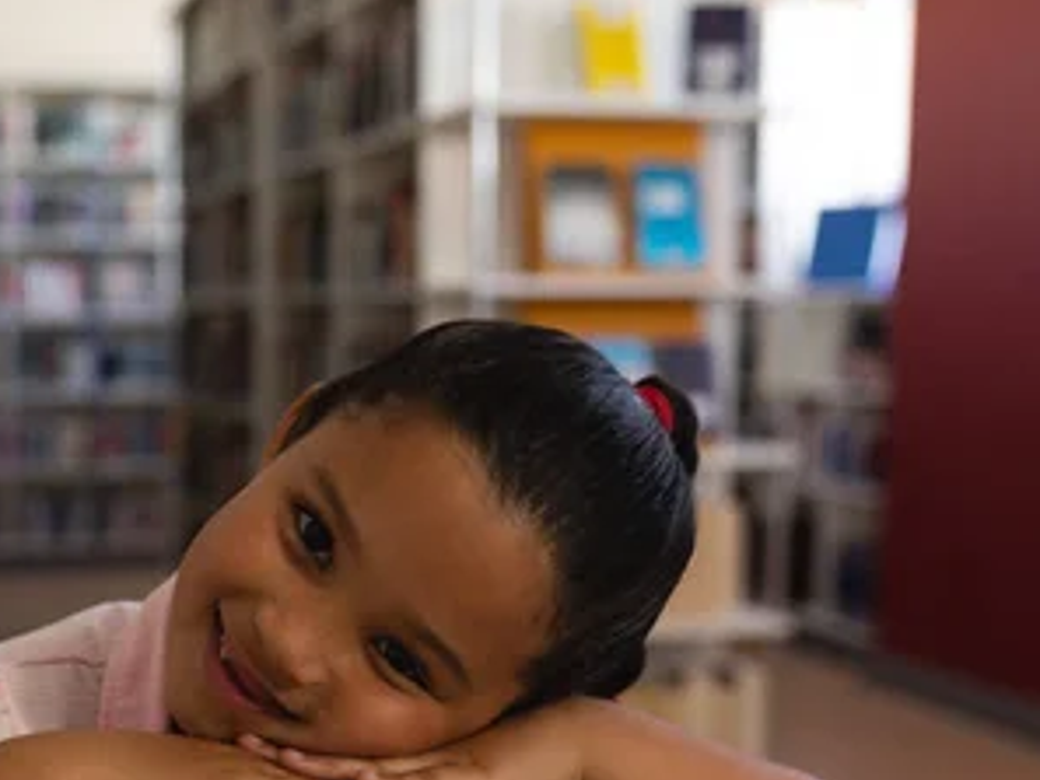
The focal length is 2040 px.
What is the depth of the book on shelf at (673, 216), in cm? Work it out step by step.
Opposite edges: (664, 162), (670, 269)
True span ≈ 20.0 cm
Span in the image = √((670 − 664)² + (269 − 162)²) = 107 px
Depth = focal length × true span ÷ span in the image = 2040 × 20.0 ÷ 107 = 381.3 cm
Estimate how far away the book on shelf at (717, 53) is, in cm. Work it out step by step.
Opposite edges: (720, 2), (720, 94)
True span ≈ 16.9 cm
Span in the image = 94 − 2 = 92 px
Depth = focal length × true span ÷ span in the image = 2040 × 16.9 ÷ 92 = 374.7 cm
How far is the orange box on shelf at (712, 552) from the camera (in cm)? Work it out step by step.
Opposite edges: (729, 494), (687, 620)
True span ≈ 24.0 cm
Span in the image = √((729 − 687)² + (620 − 494)²) = 133 px
Depth = focal length × true span ÷ span in the image = 2040 × 24.0 ÷ 133 = 368.1 cm
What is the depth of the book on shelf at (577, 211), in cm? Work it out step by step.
Opposite edges: (582, 165), (582, 270)
True span ≈ 19.6 cm
Span in the image = 270 − 165 = 105 px
Depth = focal length × true span ÷ span in the image = 2040 × 19.6 ÷ 105 = 380.8 cm
